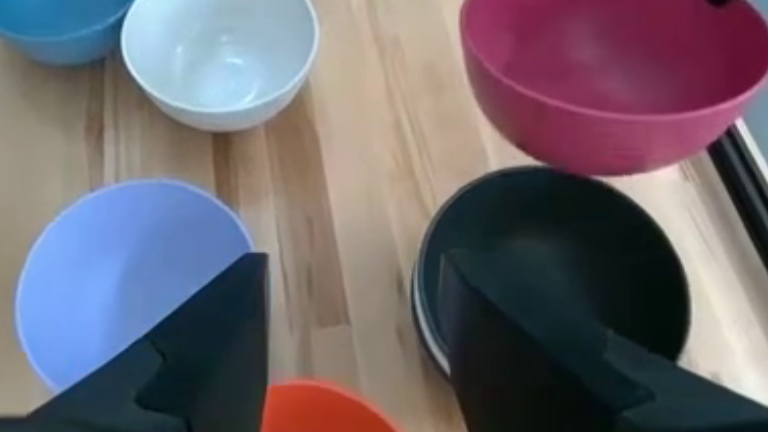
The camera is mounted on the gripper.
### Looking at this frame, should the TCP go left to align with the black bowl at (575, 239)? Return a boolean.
false

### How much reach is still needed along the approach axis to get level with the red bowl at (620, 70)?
27 centimetres

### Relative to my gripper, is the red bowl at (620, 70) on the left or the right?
right

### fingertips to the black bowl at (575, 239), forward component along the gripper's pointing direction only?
33 centimetres

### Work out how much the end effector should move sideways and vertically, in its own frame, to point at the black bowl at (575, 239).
right: 19 centimetres, then down: 16 centimetres

